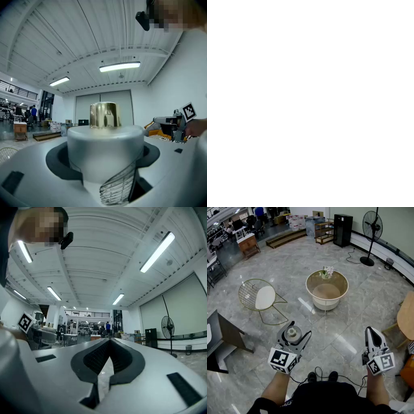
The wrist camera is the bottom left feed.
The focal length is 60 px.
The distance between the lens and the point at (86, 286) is 259.4 centimetres.
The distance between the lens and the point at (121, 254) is 120.0 centimetres.
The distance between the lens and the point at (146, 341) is 233.7 centimetres.
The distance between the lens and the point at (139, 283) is 220.6 centimetres.
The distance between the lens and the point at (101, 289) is 279.2 centimetres.
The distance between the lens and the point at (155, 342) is 206.4 centimetres.
